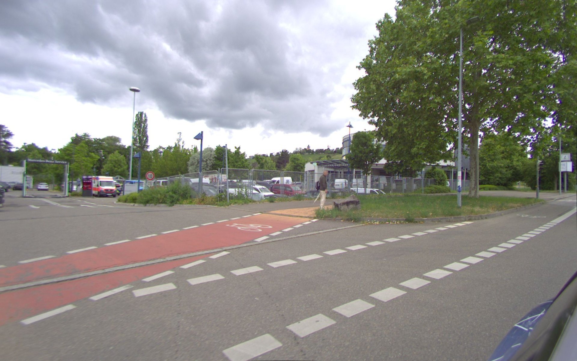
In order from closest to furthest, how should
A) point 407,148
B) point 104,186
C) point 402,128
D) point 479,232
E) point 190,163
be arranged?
point 479,232
point 402,128
point 407,148
point 104,186
point 190,163

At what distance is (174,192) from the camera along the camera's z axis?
18287 millimetres

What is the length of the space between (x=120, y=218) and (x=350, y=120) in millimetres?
36792

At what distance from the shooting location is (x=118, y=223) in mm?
8637

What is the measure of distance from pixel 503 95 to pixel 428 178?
25490 mm

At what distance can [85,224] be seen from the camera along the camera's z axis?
8.36 meters

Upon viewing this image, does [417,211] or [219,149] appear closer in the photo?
[417,211]

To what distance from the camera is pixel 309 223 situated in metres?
9.48

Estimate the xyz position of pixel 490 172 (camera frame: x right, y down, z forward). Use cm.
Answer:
(3713, -77, 5386)

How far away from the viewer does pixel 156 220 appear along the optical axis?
9.06m

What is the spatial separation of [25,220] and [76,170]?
33.7m

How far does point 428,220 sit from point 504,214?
4.41m

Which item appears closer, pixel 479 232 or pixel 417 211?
pixel 479 232

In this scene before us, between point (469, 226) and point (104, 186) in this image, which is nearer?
point (469, 226)

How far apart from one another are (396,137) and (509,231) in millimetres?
11672

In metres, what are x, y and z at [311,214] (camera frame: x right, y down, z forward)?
(1.04, 1.37, 11.40)

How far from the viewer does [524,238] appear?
747 centimetres

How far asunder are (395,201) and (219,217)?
29.0ft

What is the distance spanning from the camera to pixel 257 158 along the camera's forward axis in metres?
56.2

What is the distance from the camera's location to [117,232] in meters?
7.33

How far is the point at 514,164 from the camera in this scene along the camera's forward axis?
5574 centimetres

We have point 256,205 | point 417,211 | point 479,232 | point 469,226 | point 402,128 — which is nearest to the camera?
point 479,232

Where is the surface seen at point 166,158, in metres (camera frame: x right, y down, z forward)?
(-31.42, -4.62, 79.40)
